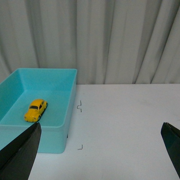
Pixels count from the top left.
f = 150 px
TCP delta to the turquoise box located at column 56, row 132 (centimeters; positive means right and up and forward):
-7.2, -16.6, 15.8
lateral move to align with the yellow beetle toy located at column 36, row 109 (centimeters; positive means right):
-15.4
